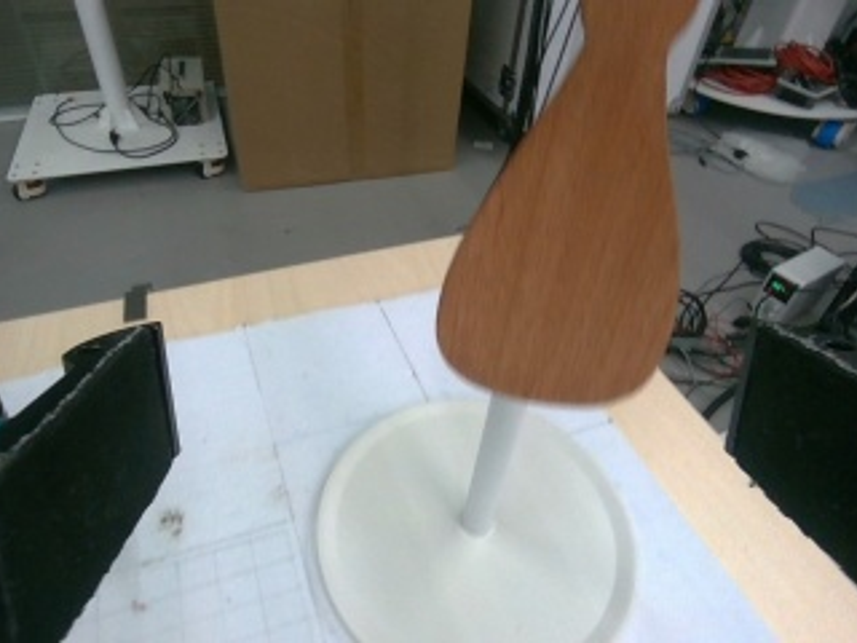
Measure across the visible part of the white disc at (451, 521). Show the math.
True span ≈ 20.3 cm
Edges: (319, 524), (624, 519)
Span in the image = √((624 − 319)² + (524 − 519)²) = 305 px
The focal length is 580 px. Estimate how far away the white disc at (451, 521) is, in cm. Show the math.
Distance from the camera = focal length × true span ÷ span in the image = 580 × 20.3 ÷ 305 = 38.6 cm
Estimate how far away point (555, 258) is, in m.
0.176
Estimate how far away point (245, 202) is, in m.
1.842
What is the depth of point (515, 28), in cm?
191.8
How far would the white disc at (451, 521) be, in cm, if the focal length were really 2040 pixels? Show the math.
Distance from the camera = focal length × true span ÷ span in the image = 2040 × 20.3 ÷ 305 = 135.8 cm
